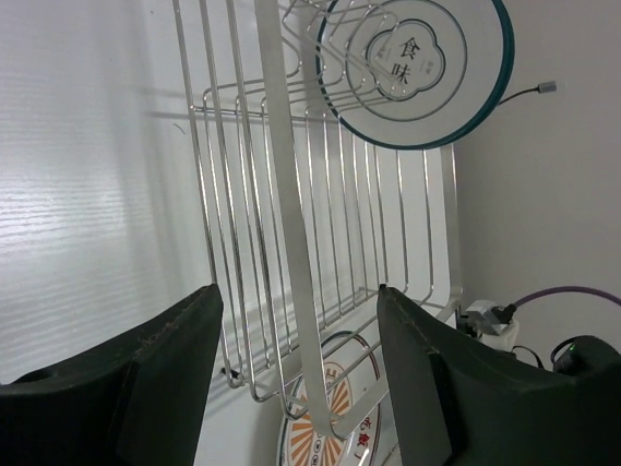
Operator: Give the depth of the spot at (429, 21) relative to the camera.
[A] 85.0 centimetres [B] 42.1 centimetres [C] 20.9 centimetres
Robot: [B] 42.1 centimetres
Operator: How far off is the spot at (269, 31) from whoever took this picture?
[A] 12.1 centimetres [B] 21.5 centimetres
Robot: [B] 21.5 centimetres
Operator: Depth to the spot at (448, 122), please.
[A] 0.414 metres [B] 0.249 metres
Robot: [A] 0.414 metres
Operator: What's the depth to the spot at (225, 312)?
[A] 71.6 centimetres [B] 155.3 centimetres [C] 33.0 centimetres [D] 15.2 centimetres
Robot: [C] 33.0 centimetres
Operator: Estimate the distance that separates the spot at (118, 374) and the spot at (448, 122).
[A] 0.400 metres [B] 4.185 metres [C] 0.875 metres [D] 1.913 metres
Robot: [A] 0.400 metres
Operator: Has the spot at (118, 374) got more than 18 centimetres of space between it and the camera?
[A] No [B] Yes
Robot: [A] No
